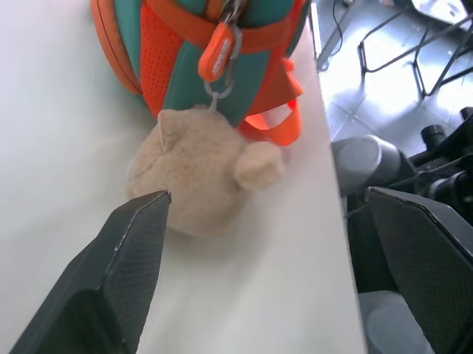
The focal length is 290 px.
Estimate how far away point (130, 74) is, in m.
0.195
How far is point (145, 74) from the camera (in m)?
0.162
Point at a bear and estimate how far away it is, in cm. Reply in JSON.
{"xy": [196, 173], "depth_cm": 15.3}
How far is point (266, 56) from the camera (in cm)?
15.3
